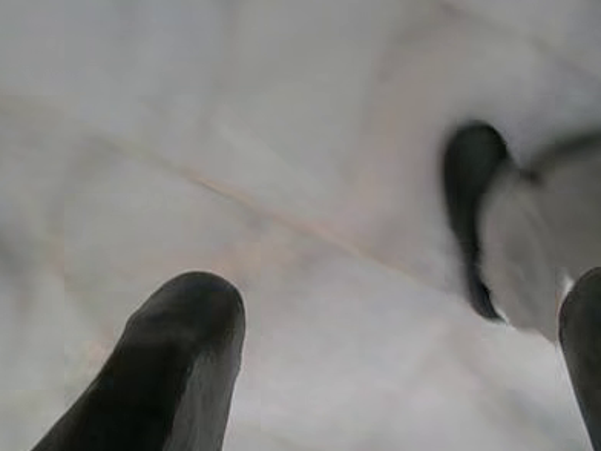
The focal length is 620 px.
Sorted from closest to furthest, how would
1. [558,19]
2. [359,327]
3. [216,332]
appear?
[216,332] < [558,19] < [359,327]

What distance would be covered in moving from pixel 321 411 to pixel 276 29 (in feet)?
1.219

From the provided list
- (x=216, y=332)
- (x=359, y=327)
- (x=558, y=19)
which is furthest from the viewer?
(x=359, y=327)

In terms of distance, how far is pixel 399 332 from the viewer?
59.9cm

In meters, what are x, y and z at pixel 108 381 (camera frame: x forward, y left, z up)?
(0.071, 0.022, -0.018)

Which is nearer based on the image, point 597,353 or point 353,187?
point 597,353

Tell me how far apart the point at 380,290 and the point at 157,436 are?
1.775 ft

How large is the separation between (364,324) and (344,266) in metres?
0.062

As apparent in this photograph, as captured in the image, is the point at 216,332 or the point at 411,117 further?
the point at 411,117

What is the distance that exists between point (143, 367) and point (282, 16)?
0.525 meters

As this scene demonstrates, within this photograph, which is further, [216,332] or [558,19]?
[558,19]

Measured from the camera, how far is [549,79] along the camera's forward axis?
0.543 m

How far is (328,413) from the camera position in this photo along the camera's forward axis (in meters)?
0.621

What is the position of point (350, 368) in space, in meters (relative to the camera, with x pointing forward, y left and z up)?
(0.610, -0.051, -0.146)

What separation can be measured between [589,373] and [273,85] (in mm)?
506

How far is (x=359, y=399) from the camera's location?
615 mm

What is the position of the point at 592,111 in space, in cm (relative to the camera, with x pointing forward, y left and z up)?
(54.4, -26.7, 10.4)

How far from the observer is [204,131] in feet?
1.911

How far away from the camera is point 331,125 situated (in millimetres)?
570

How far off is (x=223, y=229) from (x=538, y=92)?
1.045ft

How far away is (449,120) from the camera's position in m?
0.558

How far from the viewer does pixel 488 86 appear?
549 millimetres

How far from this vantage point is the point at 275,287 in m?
0.603
